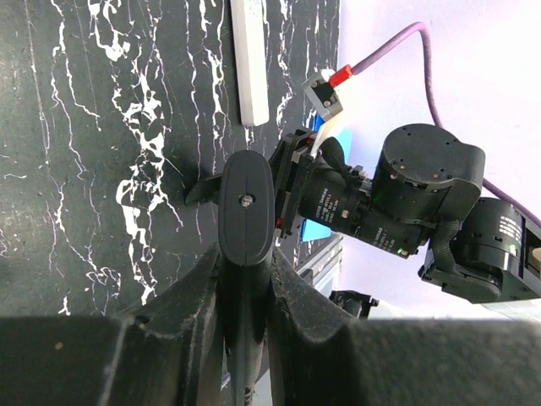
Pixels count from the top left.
Please tell me the depth of the spot at 72,50 as seen from the camera.
From where the picture was taken, the spot at 72,50 is about 24.0 centimetres away.
distance camera the spot at 172,32
From where the picture was taken, the spot at 172,32 is about 32.2 centimetres away.
Seen from the camera, which is farther off, the spot at 368,300 or the spot at 79,370?
When the spot at 368,300 and the spot at 79,370 are compared by camera distance, the farther is the spot at 368,300.
Could you estimate how far the spot at 114,193 is from the camera?
The camera sees the spot at 114,193 at a depth of 28.6 centimetres.
Calculate the distance from the spot at 72,50 to the spot at 79,370.
Between the spot at 72,50 and the spot at 79,370, the distance is 26.8 centimetres.
Is the separation between the spot at 89,36 and the camera under 10 centimetres? Yes or no?
no
